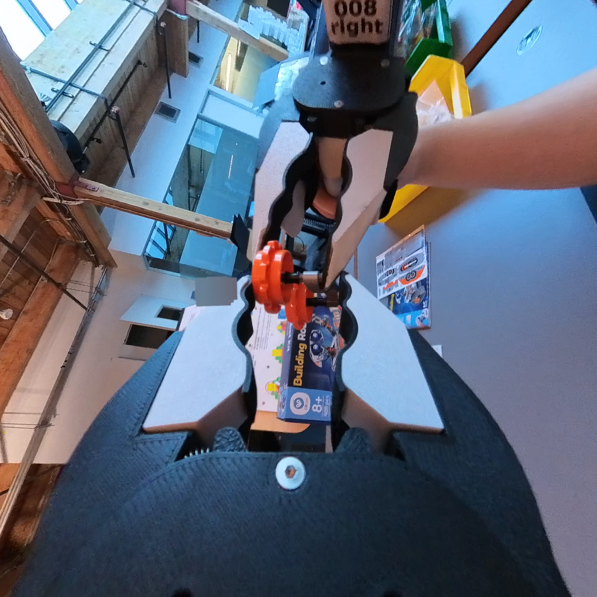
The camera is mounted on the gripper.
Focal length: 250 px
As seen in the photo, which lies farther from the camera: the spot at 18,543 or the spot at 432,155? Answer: Of the pair the spot at 18,543 and the spot at 432,155, the one farther out is the spot at 18,543.
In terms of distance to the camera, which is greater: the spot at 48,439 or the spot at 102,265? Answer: Between the spot at 102,265 and the spot at 48,439, the one that lies farther from the camera is the spot at 102,265.
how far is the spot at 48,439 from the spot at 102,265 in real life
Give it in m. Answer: The distance of the spot at 102,265 from the spot at 48,439 is about 2.70 m.
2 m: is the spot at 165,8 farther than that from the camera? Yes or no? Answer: Yes.
